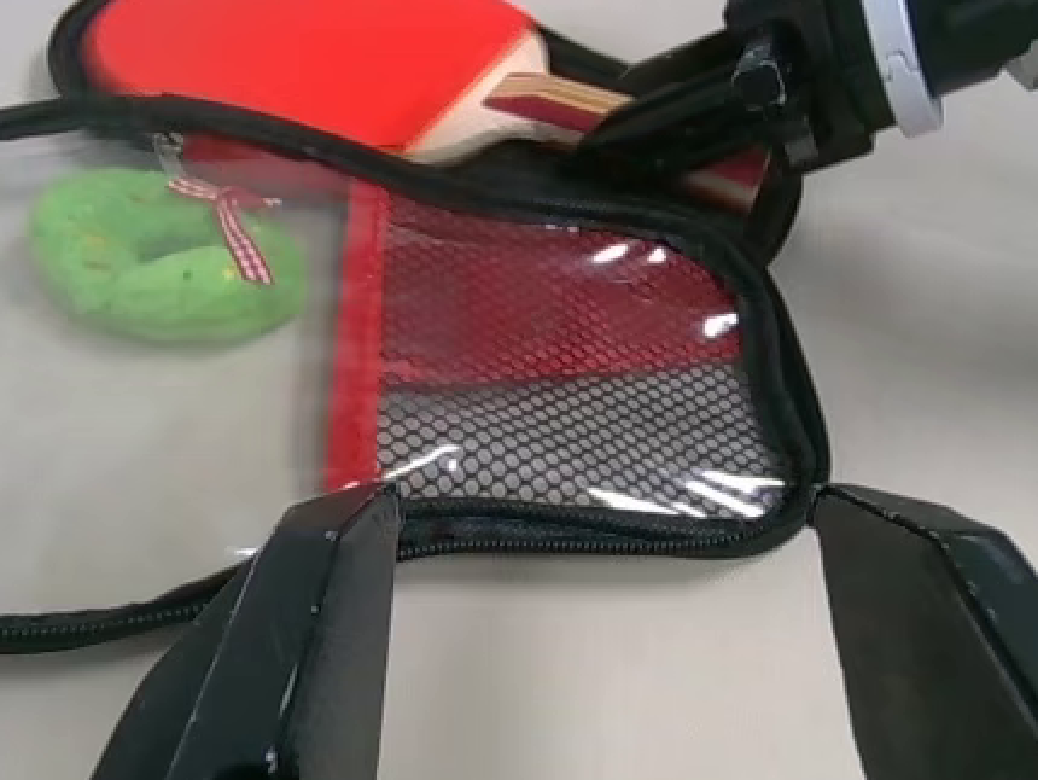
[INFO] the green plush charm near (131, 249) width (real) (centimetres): 7
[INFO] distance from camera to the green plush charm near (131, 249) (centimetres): 25
